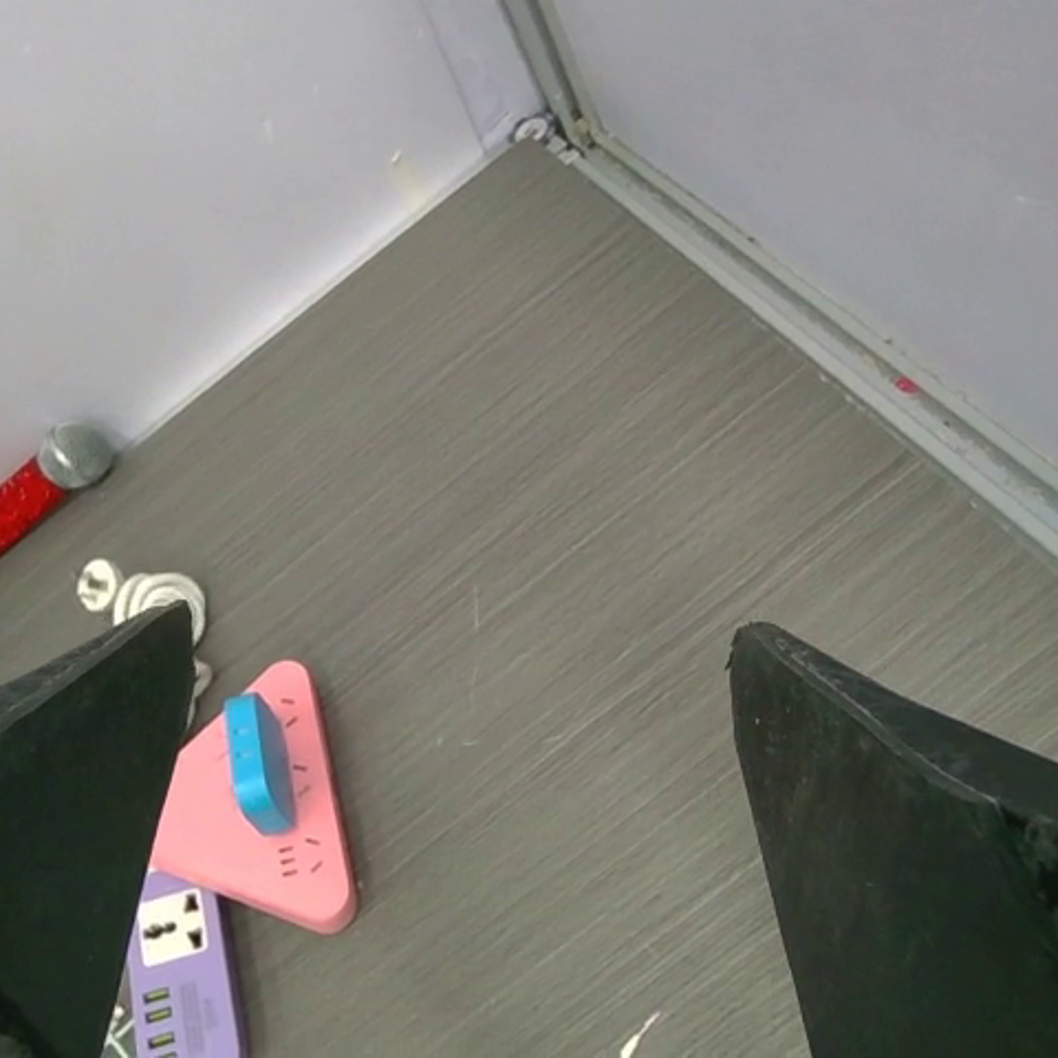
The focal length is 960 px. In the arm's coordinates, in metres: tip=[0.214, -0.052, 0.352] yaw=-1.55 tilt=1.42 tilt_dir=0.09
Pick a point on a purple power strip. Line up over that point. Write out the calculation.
Purple power strip: pixel (181, 970)
Spot straight below the gripper: (792, 921)
Gap right in the image: about -0.303 m
Gap up in the image: about -0.014 m
Image right, in the arm's axes = (cos(yaw), sin(yaw)) = (cos(-1.55), sin(-1.55)) = (0.021, -1.000)
Image up, in the arm's axes = (-sin(yaw), cos(yaw)) = (1.000, 0.021)
Move = gap right * image right + gap up * image up = -0.303 * (0.021, -1.000) + (-0.014) * (1.000, 0.021) = (-0.020, 0.303) m
New position = tip + move = (0.214, -0.052) + (-0.020, 0.303) = (0.194, 0.251) m
Distance to move = sqrt((-0.020)^2 + 0.303^2) = 0.304 m
Lined up to begin with (within 0.02 m)? 0.304 >= 0.02, so no
